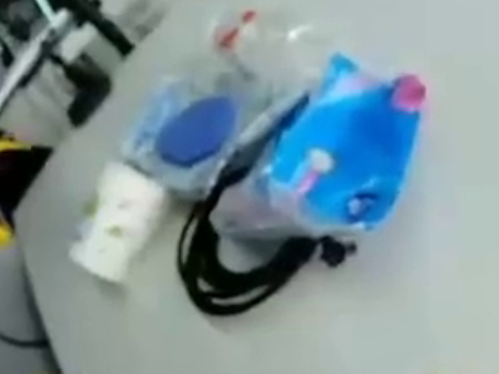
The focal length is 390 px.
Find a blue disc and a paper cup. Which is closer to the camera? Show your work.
Blue disc: at (194, 128), depth ≈ 33.1 cm
Paper cup: at (116, 221), depth ≈ 27.8 cm
Comparison: 27.8 < 33.1
Closer to the camera: paper cup
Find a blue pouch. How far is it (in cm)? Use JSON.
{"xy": [342, 157], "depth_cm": 20.8}
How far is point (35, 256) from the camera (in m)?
0.448
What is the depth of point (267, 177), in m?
0.177
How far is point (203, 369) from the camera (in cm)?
21.9
